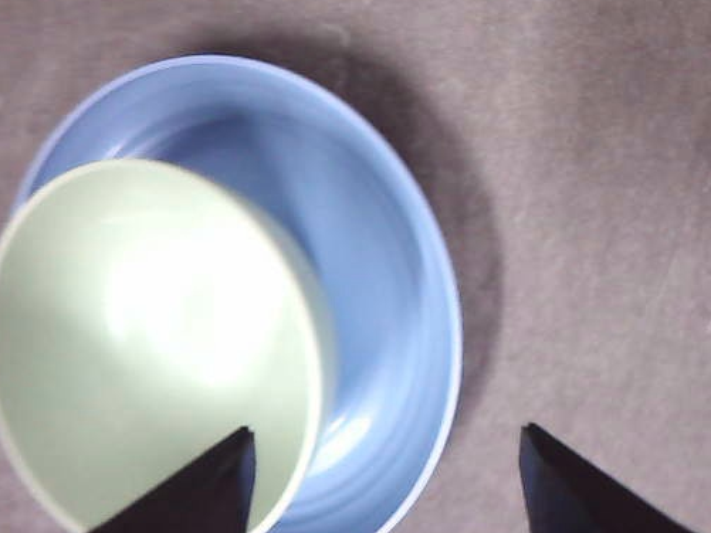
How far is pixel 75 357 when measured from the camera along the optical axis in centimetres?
27.3

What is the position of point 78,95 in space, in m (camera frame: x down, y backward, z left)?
(-0.075, -0.290, 0.121)

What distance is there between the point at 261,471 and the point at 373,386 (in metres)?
0.053

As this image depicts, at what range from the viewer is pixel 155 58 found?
275mm

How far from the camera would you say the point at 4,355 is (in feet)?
0.821

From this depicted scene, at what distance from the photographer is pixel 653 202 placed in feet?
0.678

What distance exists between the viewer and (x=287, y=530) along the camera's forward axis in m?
0.259

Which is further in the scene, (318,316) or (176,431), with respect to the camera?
(176,431)

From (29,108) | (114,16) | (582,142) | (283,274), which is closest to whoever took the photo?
(283,274)

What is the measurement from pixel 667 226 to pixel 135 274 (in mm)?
212

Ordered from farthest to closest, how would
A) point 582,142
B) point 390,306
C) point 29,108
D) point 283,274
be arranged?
point 29,108, point 390,306, point 582,142, point 283,274

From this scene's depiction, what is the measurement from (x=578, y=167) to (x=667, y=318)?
5.8cm

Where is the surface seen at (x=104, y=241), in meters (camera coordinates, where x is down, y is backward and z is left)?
(-0.010, -0.261, 0.100)

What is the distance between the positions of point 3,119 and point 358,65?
0.176m

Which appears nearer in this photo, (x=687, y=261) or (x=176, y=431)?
(x=687, y=261)

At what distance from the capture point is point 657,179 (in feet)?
0.674

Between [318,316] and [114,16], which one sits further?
[114,16]

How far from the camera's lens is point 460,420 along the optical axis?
238mm

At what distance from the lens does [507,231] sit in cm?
22.6

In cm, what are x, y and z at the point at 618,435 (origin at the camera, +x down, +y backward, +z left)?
(5.9, -21.6, -9.1)

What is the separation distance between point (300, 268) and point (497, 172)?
7.8cm

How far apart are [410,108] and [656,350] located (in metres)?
0.120

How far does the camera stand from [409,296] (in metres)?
0.239
